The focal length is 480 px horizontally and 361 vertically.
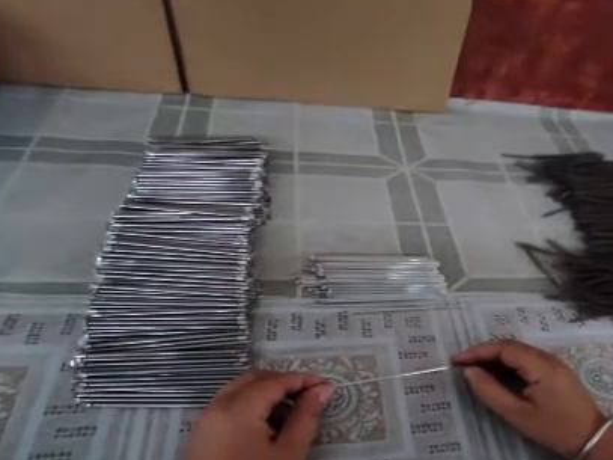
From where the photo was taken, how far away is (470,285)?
0.450m

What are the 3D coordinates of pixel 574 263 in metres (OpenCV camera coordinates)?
(0.288, 0.044, 0.471)

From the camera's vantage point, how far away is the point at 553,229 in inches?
20.67

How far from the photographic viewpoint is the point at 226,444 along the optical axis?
0.863ft

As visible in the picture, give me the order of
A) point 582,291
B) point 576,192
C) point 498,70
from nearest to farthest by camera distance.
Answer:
point 582,291 < point 576,192 < point 498,70

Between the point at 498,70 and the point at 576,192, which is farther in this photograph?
the point at 498,70

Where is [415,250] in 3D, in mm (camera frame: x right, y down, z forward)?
(113, 26, 493)

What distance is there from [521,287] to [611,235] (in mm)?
161

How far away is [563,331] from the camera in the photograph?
402 millimetres

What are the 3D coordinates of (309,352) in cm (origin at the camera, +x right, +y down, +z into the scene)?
(0.2, 13.4, 38.9)

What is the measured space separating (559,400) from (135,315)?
32.5 cm

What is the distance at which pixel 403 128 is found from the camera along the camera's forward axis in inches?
27.08

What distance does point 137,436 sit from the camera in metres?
0.338

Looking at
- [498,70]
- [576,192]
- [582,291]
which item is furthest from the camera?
[498,70]

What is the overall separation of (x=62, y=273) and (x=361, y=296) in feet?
0.827

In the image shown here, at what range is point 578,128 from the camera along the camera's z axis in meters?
0.720

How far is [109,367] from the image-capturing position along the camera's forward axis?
0.371 meters

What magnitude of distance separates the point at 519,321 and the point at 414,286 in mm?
109

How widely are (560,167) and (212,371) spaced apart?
1.717 feet

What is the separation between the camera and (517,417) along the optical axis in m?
0.290

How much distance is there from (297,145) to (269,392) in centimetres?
41.9
